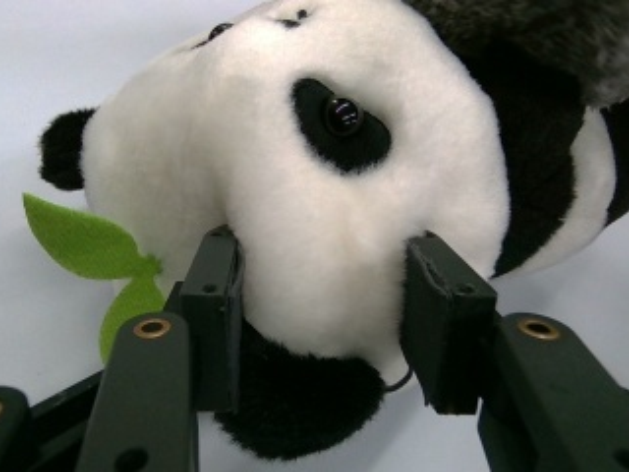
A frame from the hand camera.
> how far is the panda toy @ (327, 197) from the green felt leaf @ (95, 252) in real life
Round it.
7 centimeters
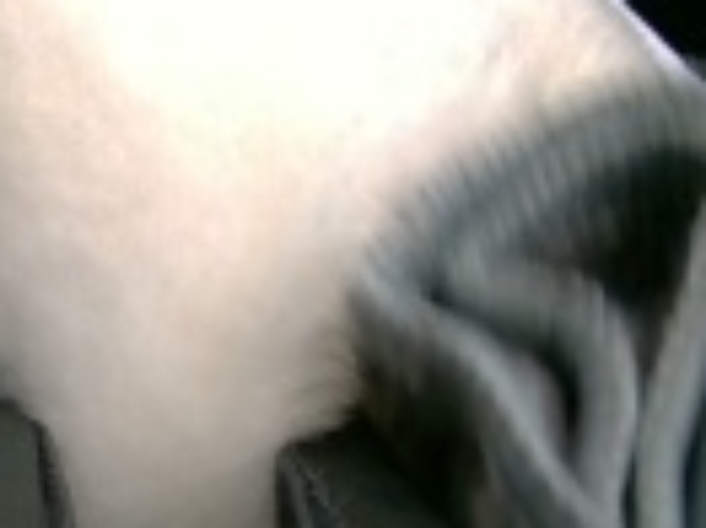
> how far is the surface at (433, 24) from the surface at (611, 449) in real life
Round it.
4 centimeters
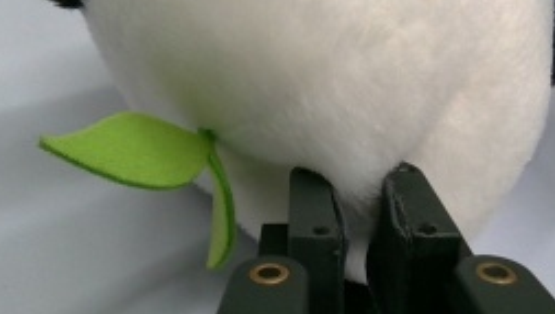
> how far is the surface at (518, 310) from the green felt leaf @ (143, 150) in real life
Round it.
7 centimeters
